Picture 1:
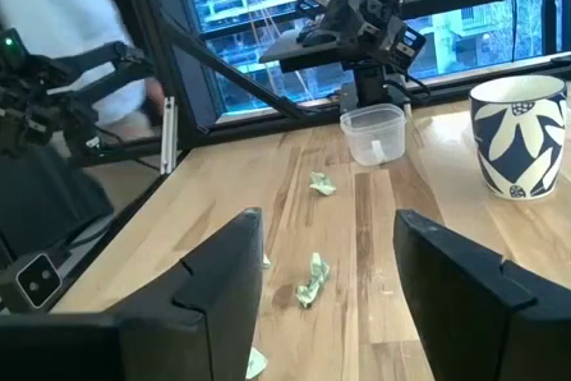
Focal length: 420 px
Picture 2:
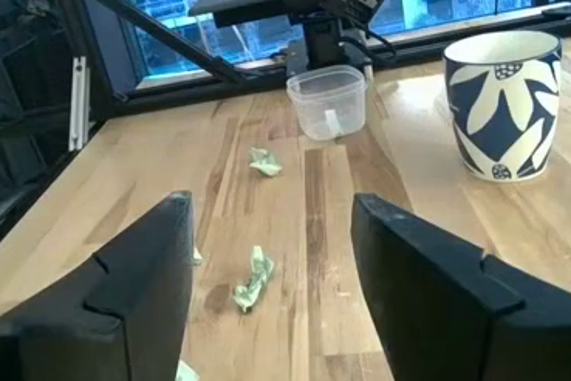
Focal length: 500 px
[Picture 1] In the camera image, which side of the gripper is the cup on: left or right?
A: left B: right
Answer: B: right
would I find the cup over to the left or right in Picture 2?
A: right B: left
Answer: A: right
